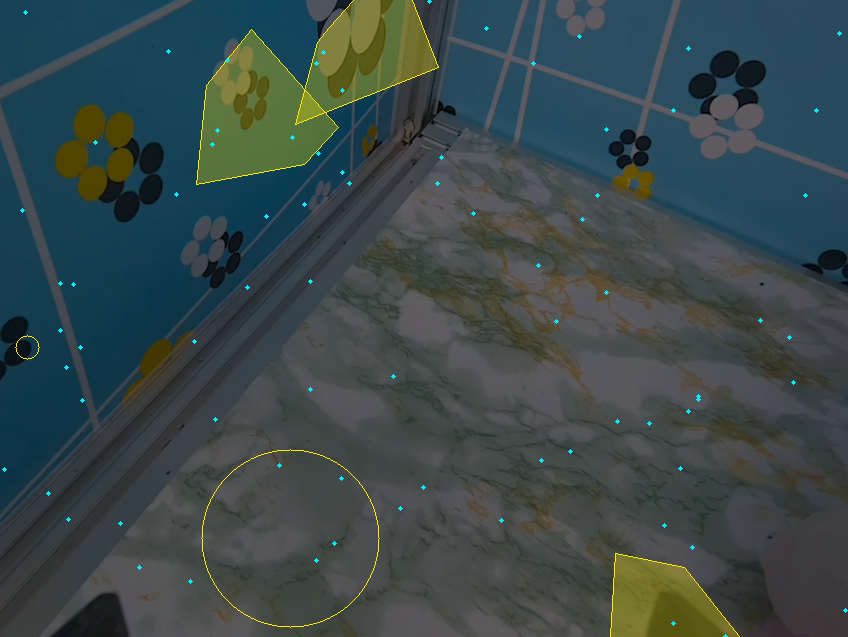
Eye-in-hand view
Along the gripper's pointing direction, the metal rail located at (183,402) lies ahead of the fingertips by 22.7 cm.
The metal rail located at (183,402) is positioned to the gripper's left.
